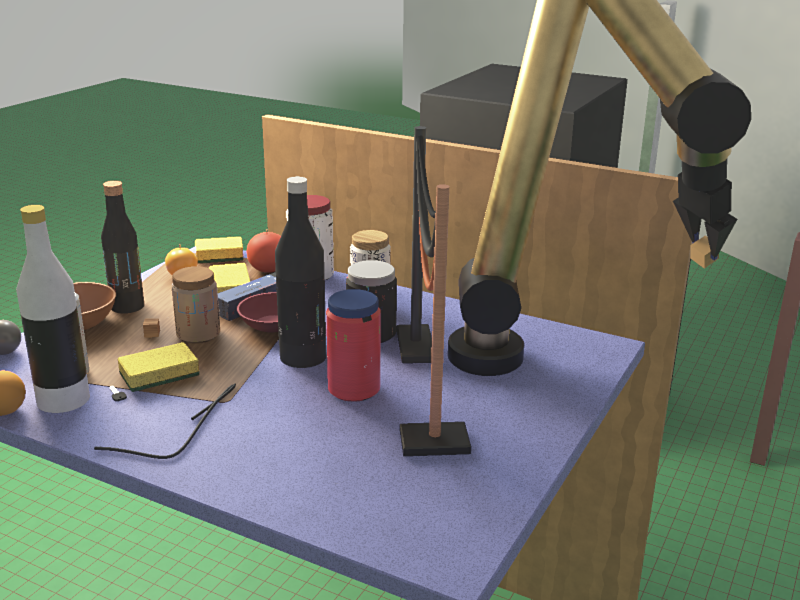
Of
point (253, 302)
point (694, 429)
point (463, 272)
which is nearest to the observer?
point (463, 272)

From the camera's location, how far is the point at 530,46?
1302 millimetres

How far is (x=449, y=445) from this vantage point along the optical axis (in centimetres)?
127.4

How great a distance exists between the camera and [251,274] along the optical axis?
5.994 ft

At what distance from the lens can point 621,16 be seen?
1.22 metres

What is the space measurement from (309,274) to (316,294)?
0.126 ft

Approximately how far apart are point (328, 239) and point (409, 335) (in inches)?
11.99

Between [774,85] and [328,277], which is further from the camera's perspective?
[774,85]

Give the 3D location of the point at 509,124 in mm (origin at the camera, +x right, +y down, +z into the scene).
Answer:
(159, -254, 1355)

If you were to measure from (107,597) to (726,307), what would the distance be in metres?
2.60

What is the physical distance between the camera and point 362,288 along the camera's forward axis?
5.007 ft

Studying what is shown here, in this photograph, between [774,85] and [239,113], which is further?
[239,113]

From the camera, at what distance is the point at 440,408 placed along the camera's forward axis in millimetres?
1275

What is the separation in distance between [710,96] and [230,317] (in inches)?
34.45

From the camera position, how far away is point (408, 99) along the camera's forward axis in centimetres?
674.0

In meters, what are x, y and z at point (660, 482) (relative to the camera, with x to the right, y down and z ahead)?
(0.744, 0.522, 2.674)

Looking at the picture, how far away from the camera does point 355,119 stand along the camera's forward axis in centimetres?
642.3
